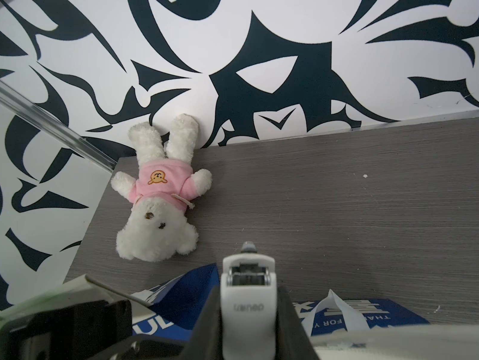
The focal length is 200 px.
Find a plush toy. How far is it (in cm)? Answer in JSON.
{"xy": [158, 233], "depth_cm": 38.0}
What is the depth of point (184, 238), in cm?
41.3
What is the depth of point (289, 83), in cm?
39.3
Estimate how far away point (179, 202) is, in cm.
43.4
